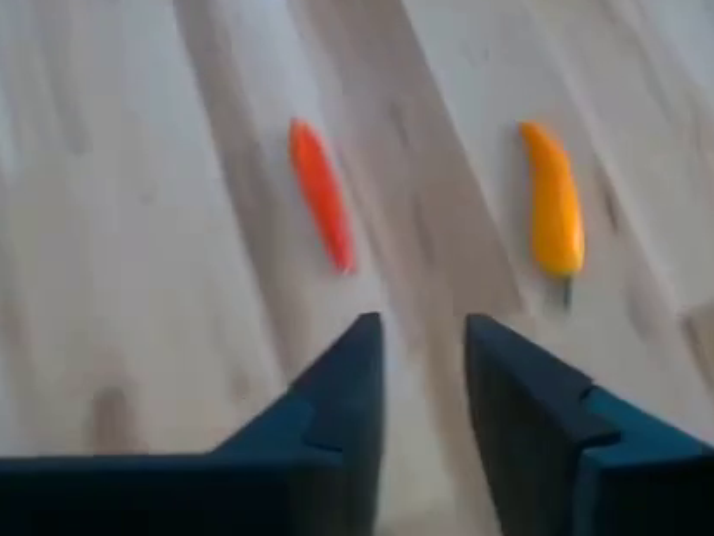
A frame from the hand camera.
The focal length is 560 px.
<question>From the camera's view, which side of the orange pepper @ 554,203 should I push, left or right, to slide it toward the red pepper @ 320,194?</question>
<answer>right</answer>
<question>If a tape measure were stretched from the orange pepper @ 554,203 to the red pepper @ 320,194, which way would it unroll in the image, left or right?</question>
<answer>left</answer>
